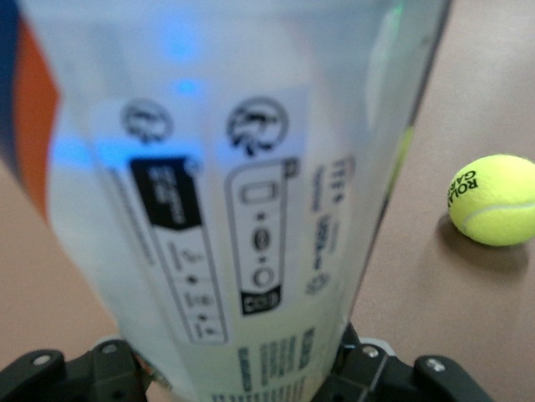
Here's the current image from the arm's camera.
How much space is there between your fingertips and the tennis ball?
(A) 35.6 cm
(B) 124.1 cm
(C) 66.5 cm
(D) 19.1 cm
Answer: (D)
